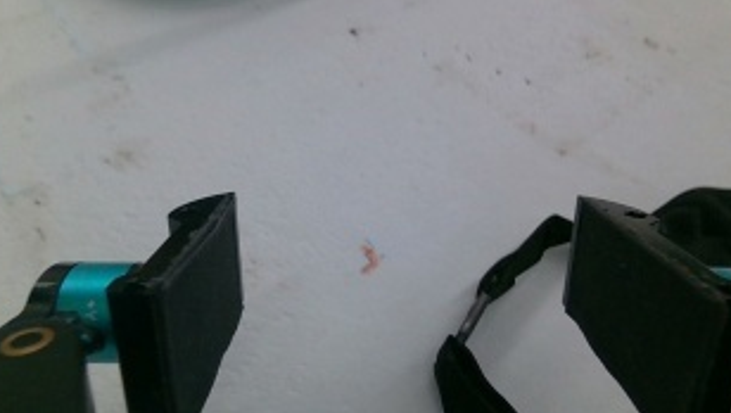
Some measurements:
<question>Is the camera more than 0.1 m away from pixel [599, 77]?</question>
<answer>Yes</answer>
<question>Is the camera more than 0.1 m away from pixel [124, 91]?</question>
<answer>Yes</answer>
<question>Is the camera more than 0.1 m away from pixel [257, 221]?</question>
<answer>Yes</answer>
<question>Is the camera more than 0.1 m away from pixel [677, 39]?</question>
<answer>Yes</answer>
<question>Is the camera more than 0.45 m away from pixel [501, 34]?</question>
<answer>No</answer>
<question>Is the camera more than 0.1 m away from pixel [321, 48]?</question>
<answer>Yes</answer>
